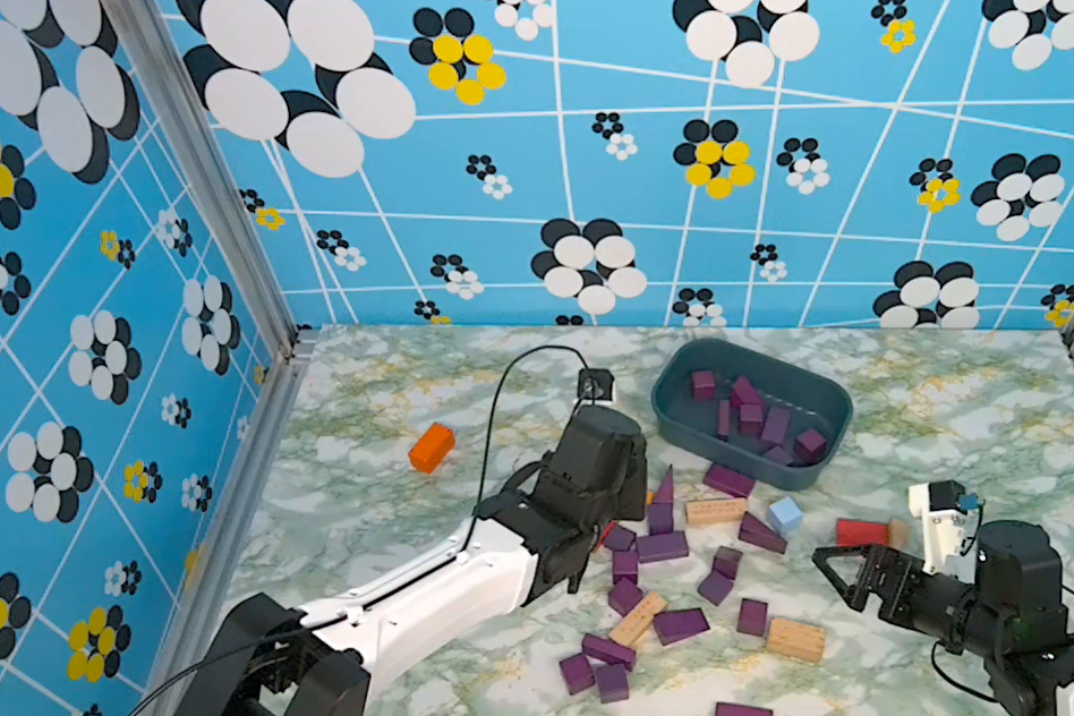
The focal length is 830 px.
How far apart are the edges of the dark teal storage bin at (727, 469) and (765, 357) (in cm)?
18.6
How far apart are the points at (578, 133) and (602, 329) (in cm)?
31.8
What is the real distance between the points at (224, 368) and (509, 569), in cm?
72.5
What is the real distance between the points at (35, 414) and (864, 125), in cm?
93.5
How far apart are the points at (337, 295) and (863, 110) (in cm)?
76.7
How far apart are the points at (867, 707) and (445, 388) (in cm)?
68.5
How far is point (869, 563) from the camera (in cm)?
77.0
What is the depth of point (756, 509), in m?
1.04
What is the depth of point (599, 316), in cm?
124.5
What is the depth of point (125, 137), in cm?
90.2
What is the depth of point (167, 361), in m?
0.97
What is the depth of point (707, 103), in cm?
99.4
